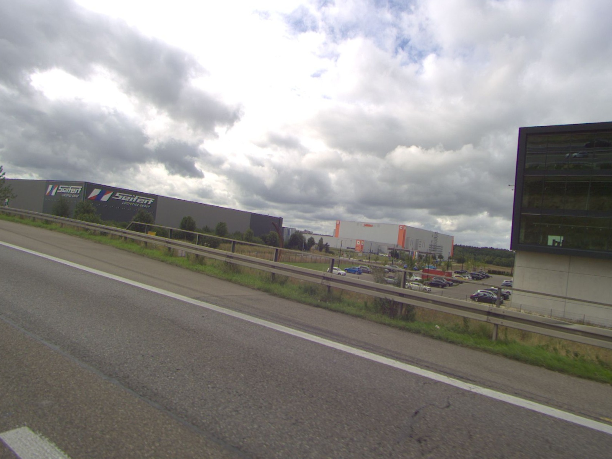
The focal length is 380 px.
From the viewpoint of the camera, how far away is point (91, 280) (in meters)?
7.99

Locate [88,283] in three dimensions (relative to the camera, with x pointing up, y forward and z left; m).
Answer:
(-1.05, 7.75, 4.36)

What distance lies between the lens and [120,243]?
1751cm

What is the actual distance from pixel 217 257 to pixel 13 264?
528cm

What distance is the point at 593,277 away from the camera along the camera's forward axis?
49155 millimetres

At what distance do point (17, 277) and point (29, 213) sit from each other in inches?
833

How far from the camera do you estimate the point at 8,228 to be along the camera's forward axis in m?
18.4

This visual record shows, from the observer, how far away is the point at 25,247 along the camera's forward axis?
40.0ft

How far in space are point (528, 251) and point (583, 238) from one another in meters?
22.0

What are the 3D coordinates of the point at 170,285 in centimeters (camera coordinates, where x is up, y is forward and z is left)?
(-124, 884, 312)

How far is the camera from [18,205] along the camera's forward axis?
25984mm

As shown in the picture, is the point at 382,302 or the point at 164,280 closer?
the point at 382,302

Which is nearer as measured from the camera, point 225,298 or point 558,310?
point 225,298

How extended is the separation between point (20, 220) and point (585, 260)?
6169 centimetres

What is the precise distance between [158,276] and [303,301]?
384 centimetres

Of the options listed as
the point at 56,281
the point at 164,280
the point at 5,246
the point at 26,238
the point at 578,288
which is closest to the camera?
the point at 56,281

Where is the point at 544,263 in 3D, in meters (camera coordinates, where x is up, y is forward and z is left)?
(-4.72, 52.59, -34.22)

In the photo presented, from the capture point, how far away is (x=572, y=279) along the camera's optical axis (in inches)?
1988

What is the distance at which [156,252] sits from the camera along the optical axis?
15.2 metres

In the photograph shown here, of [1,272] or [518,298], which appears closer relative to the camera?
[1,272]

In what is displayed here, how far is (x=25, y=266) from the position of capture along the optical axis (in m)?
8.74

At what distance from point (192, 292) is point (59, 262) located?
165 inches

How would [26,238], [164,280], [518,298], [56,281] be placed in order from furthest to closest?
[518,298] → [26,238] → [164,280] → [56,281]
